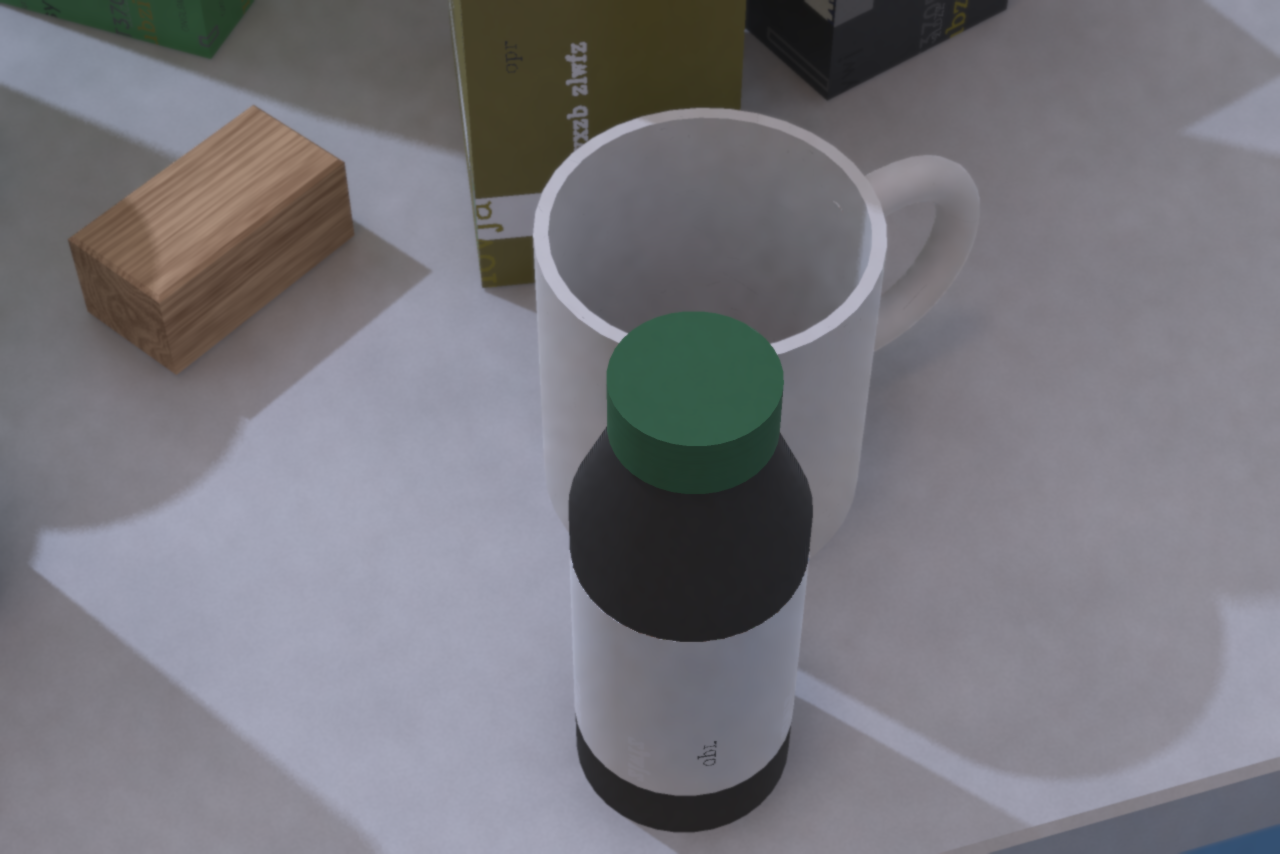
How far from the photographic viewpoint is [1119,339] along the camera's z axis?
54.3cm

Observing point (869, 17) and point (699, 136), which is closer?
point (699, 136)

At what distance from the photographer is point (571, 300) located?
44.7 cm

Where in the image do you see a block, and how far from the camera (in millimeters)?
[213,238], 525 millimeters

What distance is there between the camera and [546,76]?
19.76 inches

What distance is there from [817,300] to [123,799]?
18.4 centimetres

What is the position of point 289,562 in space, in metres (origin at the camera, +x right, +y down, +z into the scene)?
(-0.077, 0.030, 0.501)

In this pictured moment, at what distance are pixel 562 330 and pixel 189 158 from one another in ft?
0.445

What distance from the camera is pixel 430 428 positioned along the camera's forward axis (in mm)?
525

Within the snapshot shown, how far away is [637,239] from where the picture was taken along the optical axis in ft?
1.653

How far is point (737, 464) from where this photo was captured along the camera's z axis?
380 mm

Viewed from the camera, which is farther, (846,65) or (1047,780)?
(846,65)

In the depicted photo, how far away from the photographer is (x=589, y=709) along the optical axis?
44.2 centimetres

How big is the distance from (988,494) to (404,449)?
0.134m

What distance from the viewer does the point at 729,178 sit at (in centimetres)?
49.4

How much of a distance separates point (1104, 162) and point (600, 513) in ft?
0.781

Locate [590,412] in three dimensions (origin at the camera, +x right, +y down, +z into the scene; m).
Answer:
(-0.010, -0.003, 0.463)

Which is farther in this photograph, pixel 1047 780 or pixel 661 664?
pixel 1047 780
